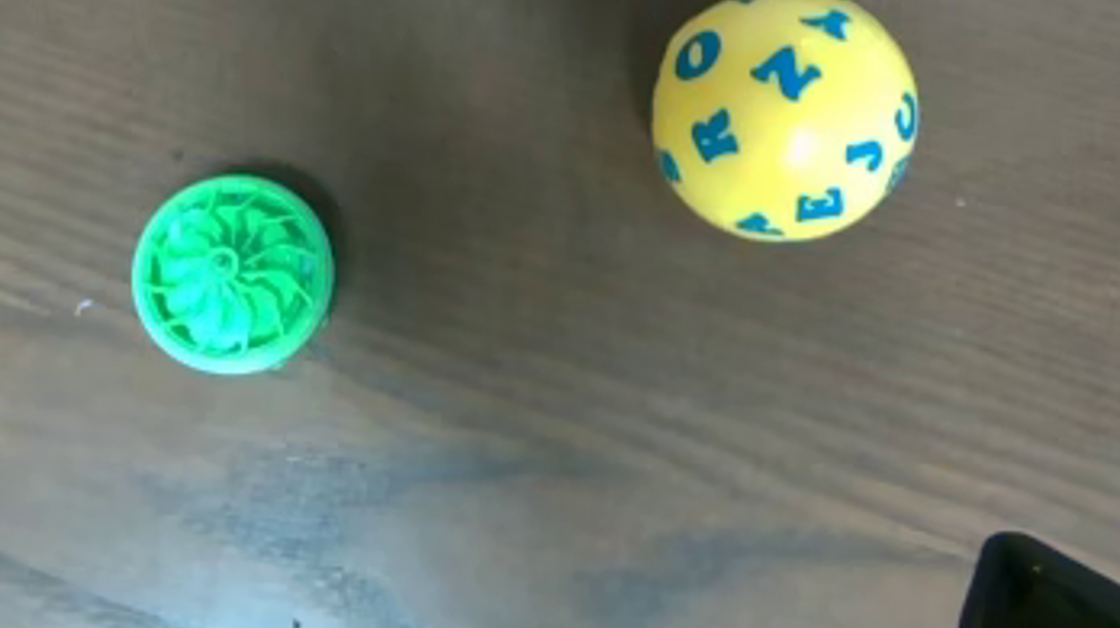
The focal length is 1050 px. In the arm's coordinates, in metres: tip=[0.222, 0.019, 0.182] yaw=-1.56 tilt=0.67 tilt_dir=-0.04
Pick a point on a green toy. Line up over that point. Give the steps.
Green toy: pixel (236, 252)
Where the gripper would land: (414, 498)
Offset right in the image ≈ -0.047 m
Offset up in the image ≈ 0.062 m
Image right, in the arm's axes = (cos(yaw), sin(yaw)) = (cos(-1.56), sin(-1.56)) = (0.011, -1.000)
Image up, in the arm's axes = (-sin(yaw), cos(yaw)) = (1.000, 0.011)
Move = offset right × image right + offset up × image up = -0.047 × (0.011, -1.000) + 0.062 × (1.000, 0.011) = (0.061, 0.048) m
Goal = tip + move = (0.222, 0.019) + (0.061, 0.048) = (0.283, 0.067) m
Distance to move = √(0.061² + 0.048²) = 0.078 m
Lined up before moving (within 0.02 m)? 0.078 ≥ 0.02, so no
